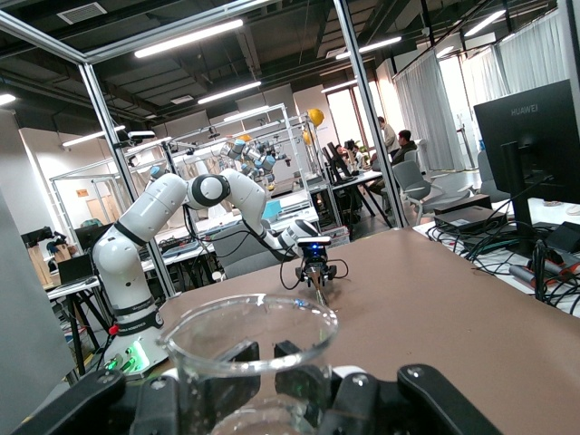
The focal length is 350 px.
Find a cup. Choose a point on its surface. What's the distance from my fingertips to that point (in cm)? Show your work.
Where the fingertips would meet: pixel (268, 346), depth ≈ 16.4 cm
Cup: pixel (246, 352), depth ≈ 13.4 cm
Ahead = object depth − fingertip depth = 13.4 − 16.4 = -3.0 cm
Right of the fingertips ≈ -0.6 cm
Down from the fingertips ≈ -0.8 cm
Distance = √(ahead² + right² + down²) = √((-3.0)² + (-0.6)² + (-0.8)²) = 3.2 cm
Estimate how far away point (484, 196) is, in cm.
152.8
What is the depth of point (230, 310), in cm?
14.0
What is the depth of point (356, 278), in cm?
121.8
